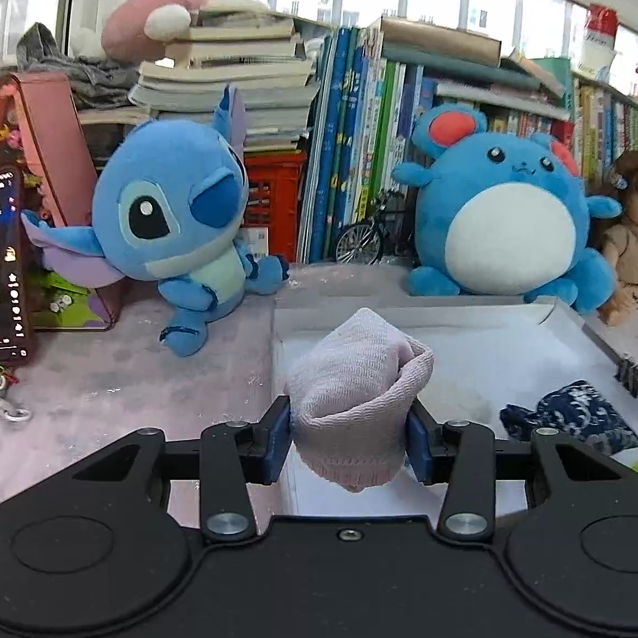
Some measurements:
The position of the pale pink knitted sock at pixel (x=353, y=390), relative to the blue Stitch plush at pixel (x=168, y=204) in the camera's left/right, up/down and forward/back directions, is 12.6 centimetres right, 9.8 centimetres down and 12.6 centimetres back.
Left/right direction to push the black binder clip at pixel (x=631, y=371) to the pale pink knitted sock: left.
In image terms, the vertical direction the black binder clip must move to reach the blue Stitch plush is up.
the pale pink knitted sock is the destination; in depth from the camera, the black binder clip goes closer
